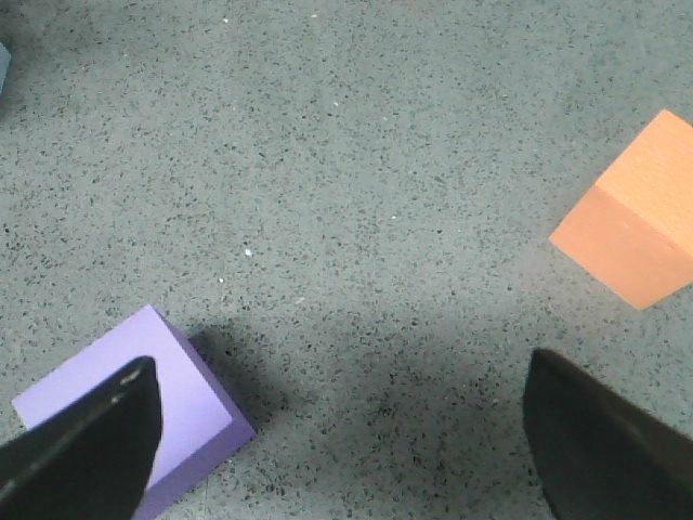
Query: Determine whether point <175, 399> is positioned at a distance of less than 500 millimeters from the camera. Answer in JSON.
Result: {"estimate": true}
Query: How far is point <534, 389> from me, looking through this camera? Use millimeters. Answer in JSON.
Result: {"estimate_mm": 104}
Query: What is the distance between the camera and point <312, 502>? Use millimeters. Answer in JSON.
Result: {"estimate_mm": 245}
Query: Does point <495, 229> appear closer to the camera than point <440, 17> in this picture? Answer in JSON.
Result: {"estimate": true}
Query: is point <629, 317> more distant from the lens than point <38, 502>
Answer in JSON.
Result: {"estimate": true}
